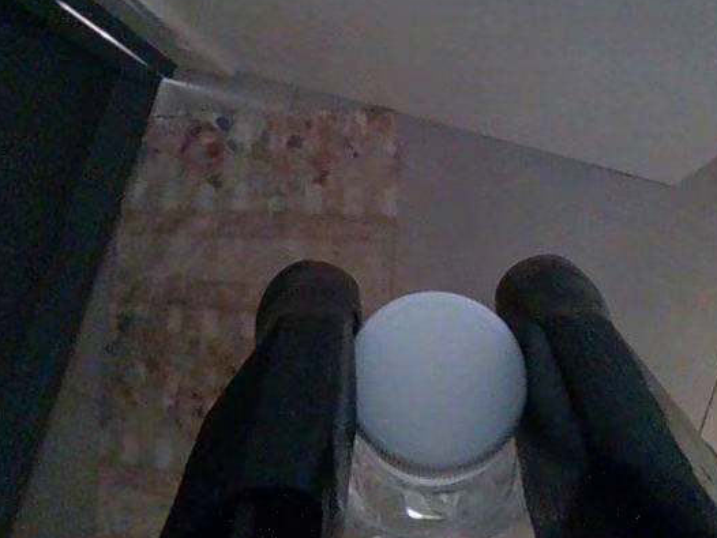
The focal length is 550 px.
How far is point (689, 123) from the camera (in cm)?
44.9
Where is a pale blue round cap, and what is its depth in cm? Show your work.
Position in the image: (439, 384)
Opposite edges: (440, 292), (440, 470)
Size in the image = 470 - 292 = 178 px
Physical size ≈ 2.6 cm
Distance = focal length × physical size / size in the image = 550 × 2.6 / 178 = 8.0 cm
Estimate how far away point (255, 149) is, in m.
0.728
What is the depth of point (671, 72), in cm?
38.1
